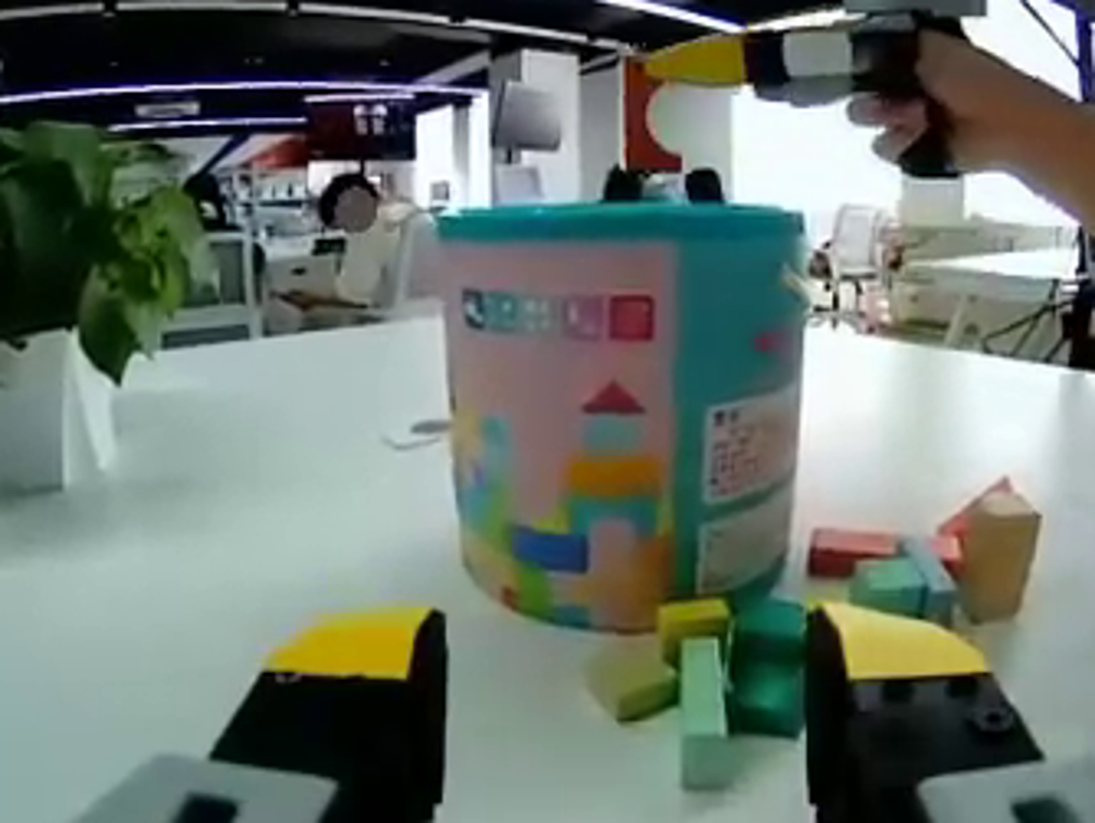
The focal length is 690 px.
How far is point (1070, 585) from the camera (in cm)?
31.1
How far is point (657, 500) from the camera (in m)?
0.304
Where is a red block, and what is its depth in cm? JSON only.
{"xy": [837, 552], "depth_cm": 36.3}
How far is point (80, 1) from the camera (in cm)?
371.1
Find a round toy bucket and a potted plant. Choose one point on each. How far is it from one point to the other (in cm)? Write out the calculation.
Round toy bucket: at (624, 339), depth ≈ 29.1 cm
Potted plant: at (27, 240), depth ≈ 34.4 cm
Gap in the image plane ≈ 40.4 cm
Depth gap = 34.4 - 29.1 = 5.3 cm
Straight-line distance = √(gap in the image plane² + depth gap²) = √(40.4² + 5.3²) = 40.7 cm
